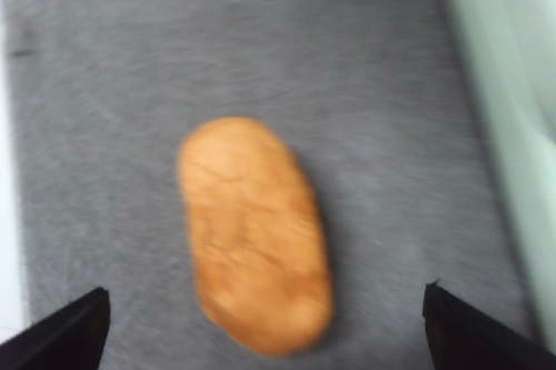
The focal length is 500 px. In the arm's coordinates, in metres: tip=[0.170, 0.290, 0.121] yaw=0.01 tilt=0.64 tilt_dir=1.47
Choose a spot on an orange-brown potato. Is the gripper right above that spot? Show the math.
Orange-brown potato: at (261, 276)
Where the gripper would land: (255, 307)
Gap right in the image ≈ 0.002 m
Gap up in the image ≈ 0.011 m
Image right, in the arm's axes = (cos(yaw), sin(yaw)) = (cos(0.01), sin(0.01)) = (1.000, 0.010)
Image up, in the arm's axes = (-sin(yaw), cos(yaw)) = (-0.010, 1.000)
Move = gap right × image right + gap up × image up = 0.002 × (1.000, 0.010) + 0.011 × (-0.010, 1.000) = (0.002, 0.011) m
New position = tip + move = (0.170, 0.290) + (0.002, 0.011) = (0.172, 0.301) m
Length of the move = √(0.002² + 0.011²) = 0.011 m
Lined up (within 0.02 m)? 0.011 < 0.02, so yes
